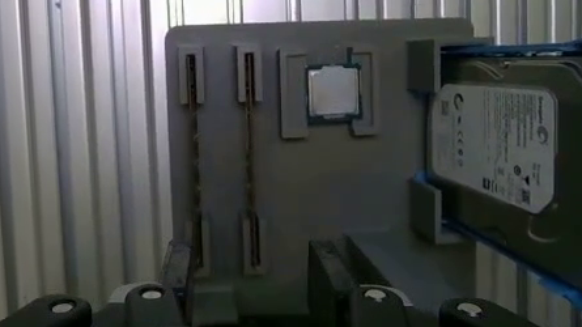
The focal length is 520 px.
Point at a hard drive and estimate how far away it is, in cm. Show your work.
Pixel: (530, 147)
Edges: (530, 46), (530, 267)
Apparent span = 267 - 46 = 221 px
True span ~ 10.6 cm
Depth = focal length * true span / apparent span = 520 * 10.6 / 221 = 24.9 cm
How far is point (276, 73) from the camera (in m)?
0.335
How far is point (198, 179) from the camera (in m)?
0.339
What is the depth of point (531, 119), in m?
0.241
